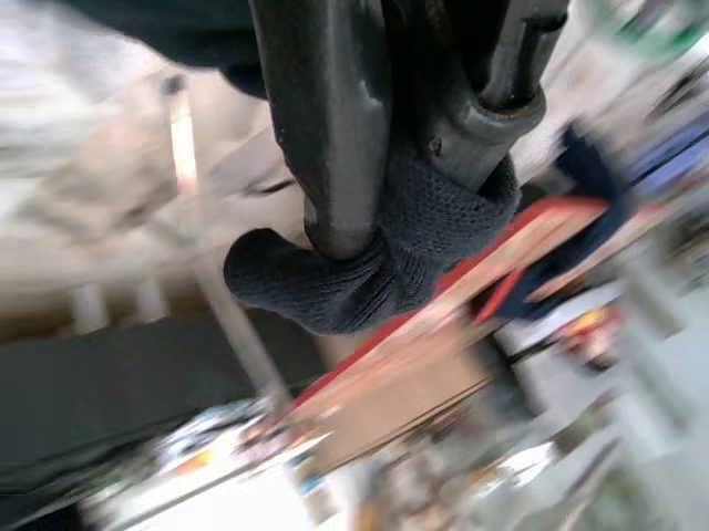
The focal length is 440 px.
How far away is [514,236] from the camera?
668 mm

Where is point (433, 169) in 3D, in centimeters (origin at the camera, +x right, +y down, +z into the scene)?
(1.2, -1.6, 6.6)

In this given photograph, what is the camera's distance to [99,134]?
35.75 inches

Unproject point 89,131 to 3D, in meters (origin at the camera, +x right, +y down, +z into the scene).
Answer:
(-0.547, -0.299, 0.897)

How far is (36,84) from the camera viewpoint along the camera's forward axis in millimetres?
825

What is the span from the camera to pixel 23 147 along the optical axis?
34.34 inches

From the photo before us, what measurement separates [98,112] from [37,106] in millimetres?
103

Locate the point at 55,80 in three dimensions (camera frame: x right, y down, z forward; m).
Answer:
(-0.572, -0.376, 0.833)

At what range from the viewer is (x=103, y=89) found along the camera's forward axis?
86.4 centimetres

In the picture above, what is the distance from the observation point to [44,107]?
2.785ft

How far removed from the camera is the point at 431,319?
932mm

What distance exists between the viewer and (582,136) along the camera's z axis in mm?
882

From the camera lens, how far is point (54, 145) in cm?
89.1
